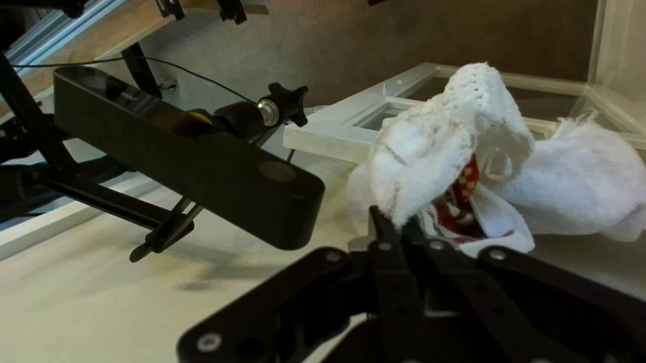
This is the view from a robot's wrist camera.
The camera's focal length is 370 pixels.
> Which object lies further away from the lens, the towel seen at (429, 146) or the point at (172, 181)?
the point at (172, 181)
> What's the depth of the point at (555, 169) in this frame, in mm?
317 millimetres
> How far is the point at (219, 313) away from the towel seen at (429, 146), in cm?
11.2 centimetres
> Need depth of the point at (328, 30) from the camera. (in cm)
136.2 centimetres
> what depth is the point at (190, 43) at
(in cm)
164.9 centimetres
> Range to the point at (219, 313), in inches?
3.7 inches
